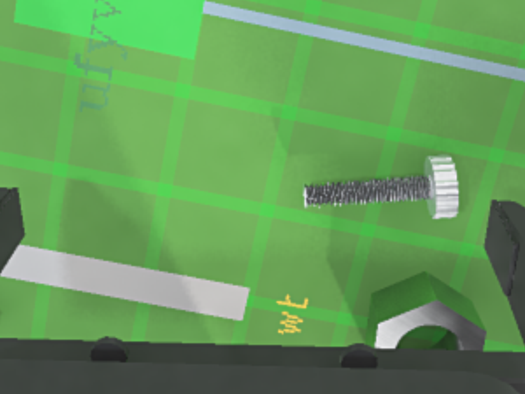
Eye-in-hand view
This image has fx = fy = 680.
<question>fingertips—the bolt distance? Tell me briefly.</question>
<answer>The gap is 3.4 cm.</answer>
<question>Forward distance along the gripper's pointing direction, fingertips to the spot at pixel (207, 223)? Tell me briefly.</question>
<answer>2.0 cm along the approach axis.</answer>
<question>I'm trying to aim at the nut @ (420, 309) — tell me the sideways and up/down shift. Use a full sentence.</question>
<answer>Move 3.8 cm to the right and 2.8 cm down to align with the nut @ (420, 309).</answer>
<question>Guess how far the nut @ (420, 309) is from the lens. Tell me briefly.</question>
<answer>15.8 cm, roughly.</answer>
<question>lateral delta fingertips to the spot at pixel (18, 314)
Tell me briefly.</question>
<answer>It's 6.2 cm to the left.</answer>
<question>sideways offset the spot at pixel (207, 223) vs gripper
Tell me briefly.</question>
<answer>Close to 1.3 cm to the left.</answer>
